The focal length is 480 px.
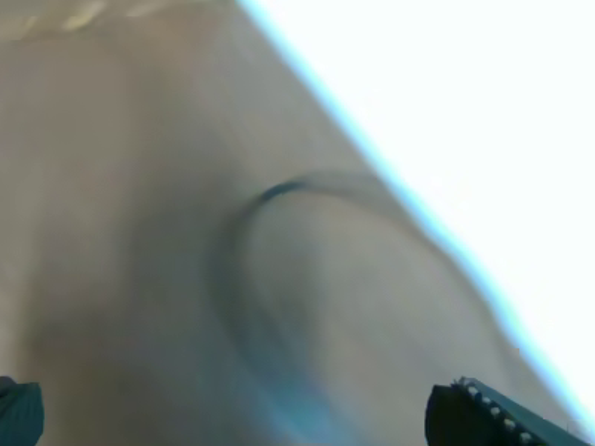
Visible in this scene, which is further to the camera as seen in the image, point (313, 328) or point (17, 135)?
point (313, 328)

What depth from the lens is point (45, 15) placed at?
26.5 cm

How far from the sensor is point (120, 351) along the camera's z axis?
0.742 feet

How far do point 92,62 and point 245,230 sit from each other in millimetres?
144

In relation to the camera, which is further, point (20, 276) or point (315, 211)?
point (315, 211)

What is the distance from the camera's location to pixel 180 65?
1.109 feet

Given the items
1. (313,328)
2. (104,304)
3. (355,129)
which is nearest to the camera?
(104,304)

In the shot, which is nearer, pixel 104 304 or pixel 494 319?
pixel 104 304

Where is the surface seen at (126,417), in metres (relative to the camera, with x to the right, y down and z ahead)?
(-0.080, 0.091, 0.215)

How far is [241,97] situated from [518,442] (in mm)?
323

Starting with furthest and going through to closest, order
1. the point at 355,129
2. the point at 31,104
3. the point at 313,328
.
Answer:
1. the point at 355,129
2. the point at 313,328
3. the point at 31,104

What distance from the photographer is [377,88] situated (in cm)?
35.0

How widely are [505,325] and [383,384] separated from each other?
0.118 meters

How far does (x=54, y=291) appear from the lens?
21.9 cm

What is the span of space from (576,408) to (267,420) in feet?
0.827

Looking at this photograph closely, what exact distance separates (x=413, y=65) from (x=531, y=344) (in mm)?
219

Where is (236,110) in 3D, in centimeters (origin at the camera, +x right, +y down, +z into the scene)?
(-4.5, -8.2, 35.2)

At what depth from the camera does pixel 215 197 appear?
0.305 meters

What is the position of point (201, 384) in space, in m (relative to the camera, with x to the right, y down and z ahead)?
(-0.050, 0.084, 0.244)

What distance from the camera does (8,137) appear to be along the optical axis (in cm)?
23.8

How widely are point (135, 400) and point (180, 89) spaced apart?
0.207 m

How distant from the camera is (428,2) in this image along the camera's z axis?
1.018 ft

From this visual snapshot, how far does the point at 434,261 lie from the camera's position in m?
0.388
